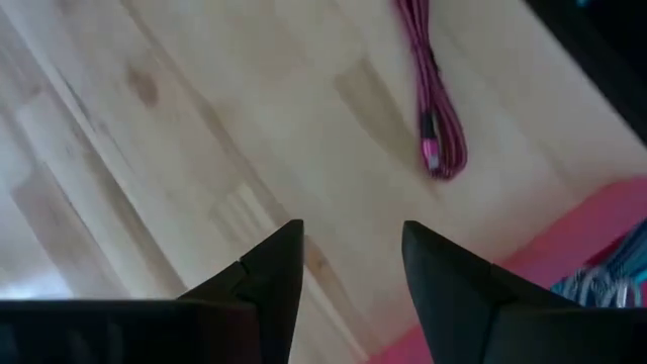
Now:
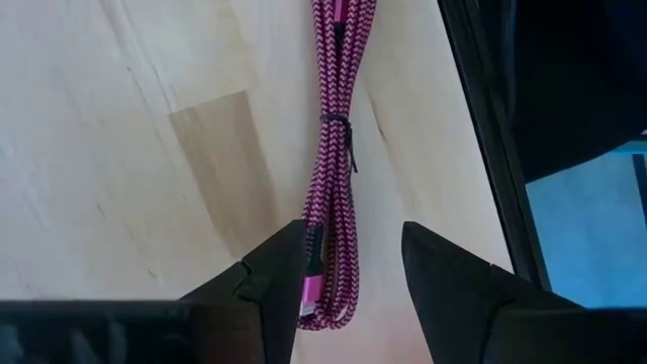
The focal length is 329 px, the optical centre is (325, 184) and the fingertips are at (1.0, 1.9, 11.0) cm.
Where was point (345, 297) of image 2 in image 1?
[459, 155]
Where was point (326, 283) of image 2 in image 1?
[443, 146]
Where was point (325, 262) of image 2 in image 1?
[438, 132]
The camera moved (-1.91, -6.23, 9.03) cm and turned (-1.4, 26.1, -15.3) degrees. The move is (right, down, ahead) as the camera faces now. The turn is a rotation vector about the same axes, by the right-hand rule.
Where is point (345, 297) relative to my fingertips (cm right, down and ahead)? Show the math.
In image 1: (459, 155)
Lens distortion: small
Corrected for the turn = (459, 155) rotated by (1.4, -26.1, 15.3) degrees = (308, 164)
Shift in y = 164 - 297 = -133 px
Pixels from centre = 164 - 184 = -20 px
Depth = (focal length · move down - pixels from centre · move ahead) / shift = (329 · (-6.23) - (-20) · 9.03) / (-133) = (-2049.67 - (-180.6)) / (-133) = -1869.07 / (-133) = 14.1 cm
Right of the camera = (x - centre x) · depth / focal length = (345 - 325) · 14.1 / 329 = 0.9 cm
Down from the camera = (y - centre y) · depth / focal length = (297 - 184) · 14.1 / 329 = 4.8 cm
From the fingertips = (right, down, depth) - fingertips = (0.9, 4.8, 14.1) - (1.0, 1.9, 11.0) = (-0.1, 2.9, 3.1) cm
Would closing now pinch that exact spot? no
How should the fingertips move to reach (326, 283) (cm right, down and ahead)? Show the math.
In image 1: (443, 146)
Lens distortion: small
Corrected for the turn = (443, 146) rotated by (1.4, -26.1, 15.3) degrees = (297, 151)
Shift in y = 151 - 283 = -132 px
Pixels from centre = 151 - 184 = -33 px
Depth = (focal length · move down - pixels from centre · move ahead) / shift = (329 · (-6.23) - (-33) · 9.03) / (-132) = (-2049.67 - (-297.99)) / (-132) = -1751.68 / (-132) = 13.3 cm
Right of the camera = (x - centre x) · depth / focal length = (326 - 325) · 13.3 / 329 = 0.0 cm
Down from the camera = (y - centre y) · depth / focal length = (283 - 184) · 13.3 / 329 = 4.0 cm
From the fingertips = (right, down, depth) - fingertips = (0.0, 4.0, 13.3) - (1.0, 1.9, 11.0) = (-1.0, 2.1, 2.3) cm
Would closing now pinch that exact spot? no
